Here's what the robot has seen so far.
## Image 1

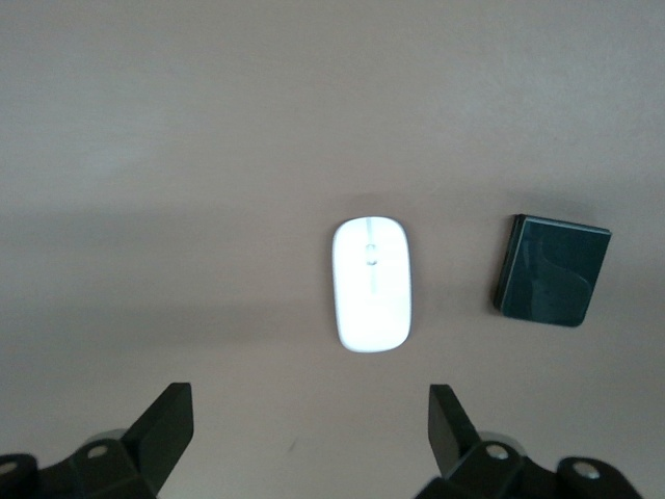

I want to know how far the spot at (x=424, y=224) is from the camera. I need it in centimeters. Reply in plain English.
Depth: 32.4 centimeters.

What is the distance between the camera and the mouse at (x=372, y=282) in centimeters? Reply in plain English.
Its depth is about 30.9 centimeters.

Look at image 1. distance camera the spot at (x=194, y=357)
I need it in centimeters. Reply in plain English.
About 34.7 centimeters from the camera.

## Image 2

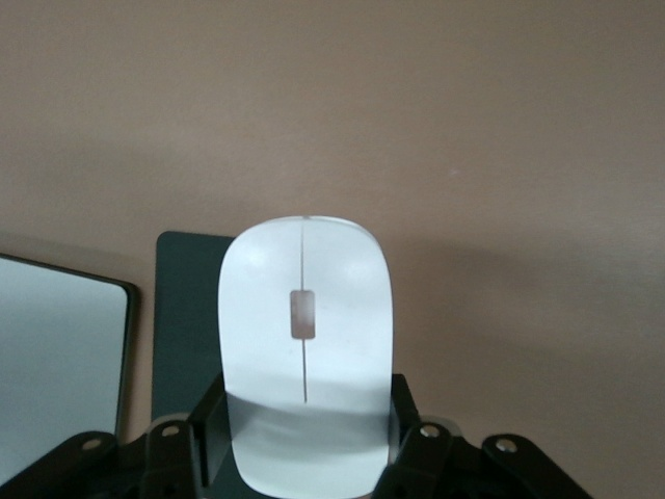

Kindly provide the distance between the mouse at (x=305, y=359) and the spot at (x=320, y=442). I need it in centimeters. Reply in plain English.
Straight line: 3.3 centimeters.

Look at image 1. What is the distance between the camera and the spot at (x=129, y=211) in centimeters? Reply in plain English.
31.9 centimeters.

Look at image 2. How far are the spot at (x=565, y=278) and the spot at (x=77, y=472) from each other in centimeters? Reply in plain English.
Around 26.6 centimeters, point to point.

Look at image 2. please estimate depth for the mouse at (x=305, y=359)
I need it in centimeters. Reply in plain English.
It's roughly 12.7 centimeters from the lens.

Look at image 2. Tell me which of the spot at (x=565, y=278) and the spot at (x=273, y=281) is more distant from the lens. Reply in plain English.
The spot at (x=565, y=278).

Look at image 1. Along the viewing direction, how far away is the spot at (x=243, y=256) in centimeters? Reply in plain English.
About 32.8 centimeters from the camera.

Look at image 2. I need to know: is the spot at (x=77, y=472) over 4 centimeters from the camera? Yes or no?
yes

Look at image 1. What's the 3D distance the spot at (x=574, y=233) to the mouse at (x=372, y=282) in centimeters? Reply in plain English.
~15.9 centimeters

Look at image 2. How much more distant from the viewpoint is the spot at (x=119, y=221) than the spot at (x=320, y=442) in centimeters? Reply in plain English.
Just about 15.9 centimeters.

